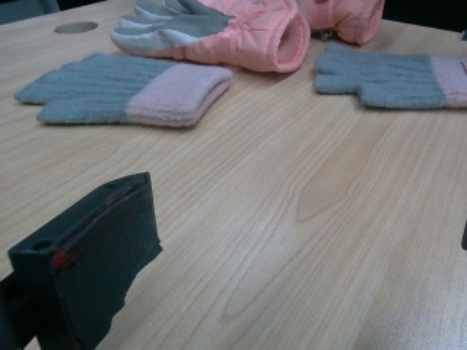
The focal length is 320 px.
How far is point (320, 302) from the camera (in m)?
0.129
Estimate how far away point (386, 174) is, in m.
0.189
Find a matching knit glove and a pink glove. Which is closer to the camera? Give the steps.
Matching knit glove: pixel (248, 34), depth ≈ 26.2 cm
Pink glove: pixel (345, 16), depth ≈ 31.9 cm
Compare the depths: 26.2 < 31.9
Closer: matching knit glove
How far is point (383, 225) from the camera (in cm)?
16.0
